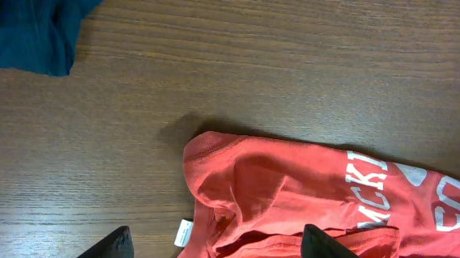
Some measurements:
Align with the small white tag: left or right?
left
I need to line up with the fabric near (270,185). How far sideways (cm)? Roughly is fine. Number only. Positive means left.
-5
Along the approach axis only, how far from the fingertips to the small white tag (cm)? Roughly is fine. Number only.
14
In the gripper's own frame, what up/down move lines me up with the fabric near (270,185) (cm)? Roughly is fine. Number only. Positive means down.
6
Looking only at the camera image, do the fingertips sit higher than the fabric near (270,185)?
no
